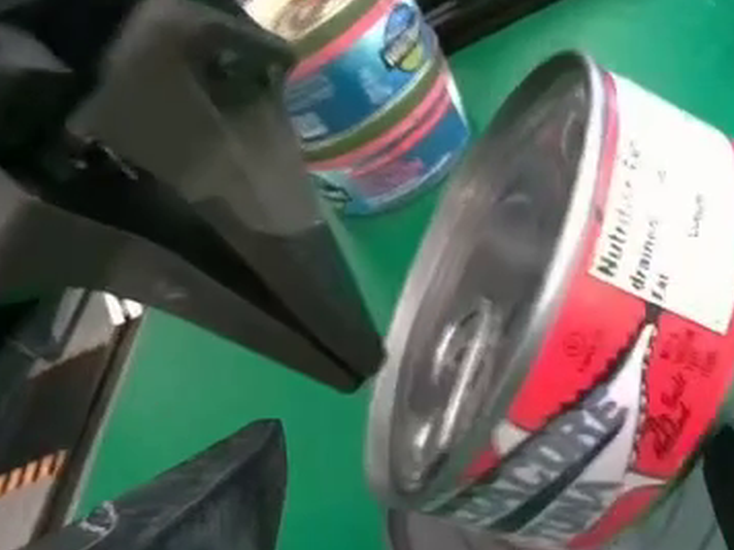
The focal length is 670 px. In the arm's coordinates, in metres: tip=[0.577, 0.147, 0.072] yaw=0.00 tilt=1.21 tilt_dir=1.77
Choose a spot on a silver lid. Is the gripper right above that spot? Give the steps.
Silver lid: at (448, 301)
Where the gripper would land: (512, 453)
Offset right in the picture ≈ -0.007 m
Offset up in the picture ≈ 0.033 m
Picture right, in the arm's axes = (cos(yaw), sin(yaw)) = (cos(0.00), sin(0.00)) = (1.000, 0.000)
Picture up, in the arm's axes = (-sin(yaw), cos(yaw)) = (0.000, 1.000)
Move = offset right * picture right + offset up * picture up = -0.007 * (1.000, 0.000) + 0.033 * (0.000, 1.000) = (-0.007, 0.033) m
Goal = tip + move = (0.577, 0.147) + (-0.007, 0.033) = (0.570, 0.180) m
Length of the move = sqrt((-0.007)^2 + 0.033^2) = 0.034 m
Lined up (within 0.02 m)? 0.034 >= 0.02, so no
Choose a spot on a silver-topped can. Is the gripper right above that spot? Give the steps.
Silver-topped can: at (582, 303)
Where the gripper would land: (512, 453)
Offset right in the picture ≈ 0.021 m
Offset up in the picture ≈ 0.001 m
Picture right, in the arm's axes = (cos(yaw), sin(yaw)) = (cos(0.00), sin(0.00)) = (1.000, 0.000)
Picture up, in the arm's axes = (-sin(yaw), cos(yaw)) = (0.000, 1.000)
Move = offset right * picture right + offset up * picture up = 0.021 * (1.000, 0.000) + 0.001 * (0.000, 1.000) = (0.021, 0.001) m
Goal = tip + move = (0.577, 0.147) + (0.021, 0.001) = (0.598, 0.148) m
Length of the move = sqrt(0.021^2 + 0.001^2) = 0.021 m
Lined up (within 0.02 m)? 0.021 >= 0.02, so no
